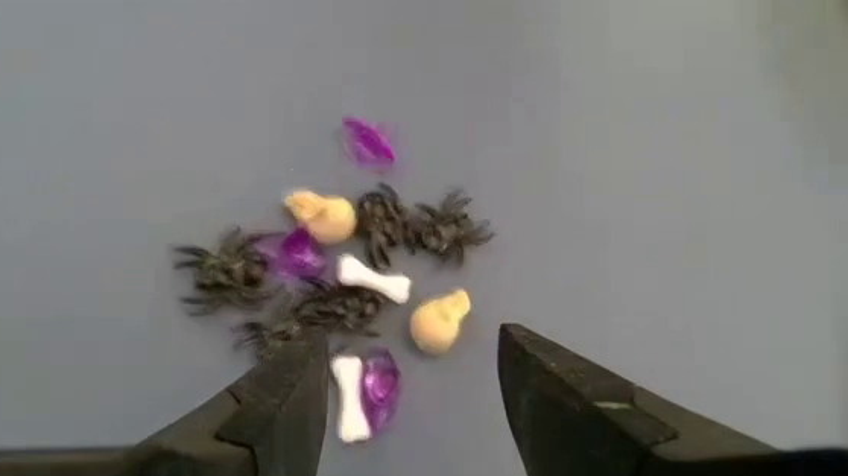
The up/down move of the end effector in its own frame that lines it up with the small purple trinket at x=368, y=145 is 3.6 cm up.
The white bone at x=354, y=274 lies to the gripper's left.
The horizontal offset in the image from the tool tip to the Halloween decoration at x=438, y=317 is 1.2 cm right.
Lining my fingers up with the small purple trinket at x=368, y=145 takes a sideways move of 1.0 cm left.
